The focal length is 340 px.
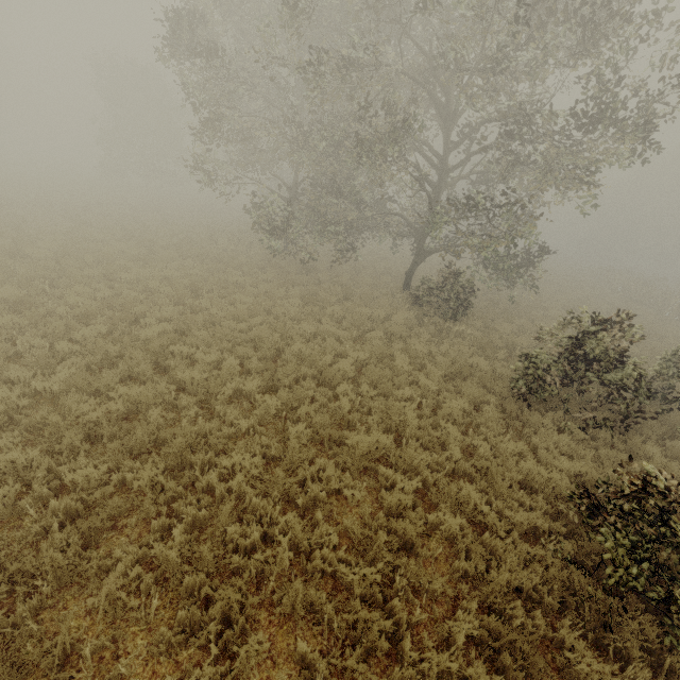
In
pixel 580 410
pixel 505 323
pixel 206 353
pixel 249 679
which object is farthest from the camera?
pixel 505 323

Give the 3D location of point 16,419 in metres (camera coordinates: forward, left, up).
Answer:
(6.11, 5.82, -1.42)

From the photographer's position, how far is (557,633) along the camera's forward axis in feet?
14.8

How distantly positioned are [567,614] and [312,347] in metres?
7.92

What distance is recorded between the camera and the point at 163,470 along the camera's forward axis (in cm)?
540

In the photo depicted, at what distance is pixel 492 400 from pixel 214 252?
16.0m

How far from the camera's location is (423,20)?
14.0m

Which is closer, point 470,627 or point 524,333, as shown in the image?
point 470,627

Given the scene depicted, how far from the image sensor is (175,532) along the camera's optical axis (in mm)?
4637

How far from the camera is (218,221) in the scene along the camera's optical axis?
2767cm

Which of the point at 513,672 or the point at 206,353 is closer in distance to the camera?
the point at 513,672

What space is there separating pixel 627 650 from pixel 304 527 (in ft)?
14.7

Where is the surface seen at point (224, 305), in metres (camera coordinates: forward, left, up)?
(12.28, 4.16, 1.25)

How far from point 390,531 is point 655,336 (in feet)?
65.6

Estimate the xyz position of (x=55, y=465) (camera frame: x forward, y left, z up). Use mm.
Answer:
(5223, 4366, -1934)

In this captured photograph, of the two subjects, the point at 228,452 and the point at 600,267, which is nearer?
the point at 228,452

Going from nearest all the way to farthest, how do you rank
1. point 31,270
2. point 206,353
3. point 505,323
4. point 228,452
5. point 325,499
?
1. point 325,499
2. point 228,452
3. point 206,353
4. point 31,270
5. point 505,323

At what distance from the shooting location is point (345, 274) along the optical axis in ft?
62.6

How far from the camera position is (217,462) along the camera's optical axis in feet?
18.8

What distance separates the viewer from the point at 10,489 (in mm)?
4715

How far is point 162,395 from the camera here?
7410 millimetres

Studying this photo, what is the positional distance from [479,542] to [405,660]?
2185 mm

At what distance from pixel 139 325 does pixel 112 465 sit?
6.23 meters
